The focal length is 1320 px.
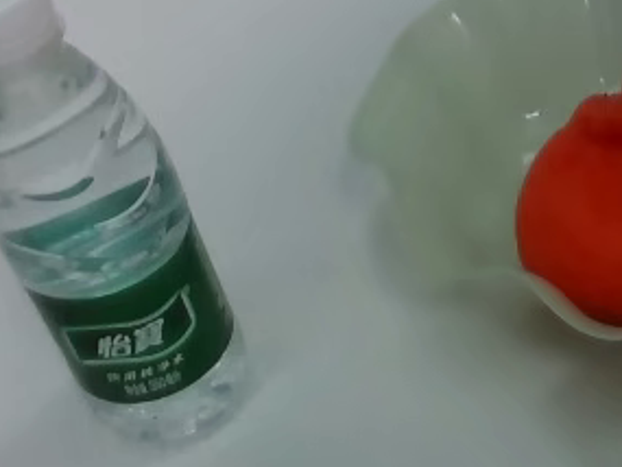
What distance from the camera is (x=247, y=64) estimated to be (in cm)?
64.4

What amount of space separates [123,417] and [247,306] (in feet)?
0.252

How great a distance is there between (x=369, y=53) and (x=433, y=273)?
0.196 meters

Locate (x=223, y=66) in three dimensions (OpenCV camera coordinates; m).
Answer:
(-0.041, -0.079, 0.646)

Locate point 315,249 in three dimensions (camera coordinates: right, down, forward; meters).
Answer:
(0.002, 0.007, 0.540)

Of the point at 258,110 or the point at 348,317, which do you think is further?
the point at 258,110

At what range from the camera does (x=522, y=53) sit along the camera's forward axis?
552mm

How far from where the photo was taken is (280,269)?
537 millimetres

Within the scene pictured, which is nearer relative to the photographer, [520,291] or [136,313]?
[136,313]

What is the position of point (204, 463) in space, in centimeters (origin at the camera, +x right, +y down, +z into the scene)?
(-3.8, 8.2, 47.2)

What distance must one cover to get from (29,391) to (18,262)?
0.336 feet

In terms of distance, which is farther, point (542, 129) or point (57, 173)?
point (542, 129)

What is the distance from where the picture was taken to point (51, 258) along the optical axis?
0.421 meters

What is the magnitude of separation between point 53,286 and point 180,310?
41mm

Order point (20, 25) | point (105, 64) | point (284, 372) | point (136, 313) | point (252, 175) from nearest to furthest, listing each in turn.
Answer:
point (20, 25) → point (136, 313) → point (284, 372) → point (252, 175) → point (105, 64)

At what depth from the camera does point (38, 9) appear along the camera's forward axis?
1.258 ft

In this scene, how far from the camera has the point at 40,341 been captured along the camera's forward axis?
53.7 cm

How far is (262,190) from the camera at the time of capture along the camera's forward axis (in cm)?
57.5

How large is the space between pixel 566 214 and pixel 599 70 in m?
0.128

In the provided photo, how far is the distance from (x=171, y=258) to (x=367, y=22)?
25.0 centimetres

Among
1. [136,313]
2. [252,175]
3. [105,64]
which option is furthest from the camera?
[105,64]

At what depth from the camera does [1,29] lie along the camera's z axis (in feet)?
1.242

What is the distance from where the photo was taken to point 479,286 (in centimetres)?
50.6
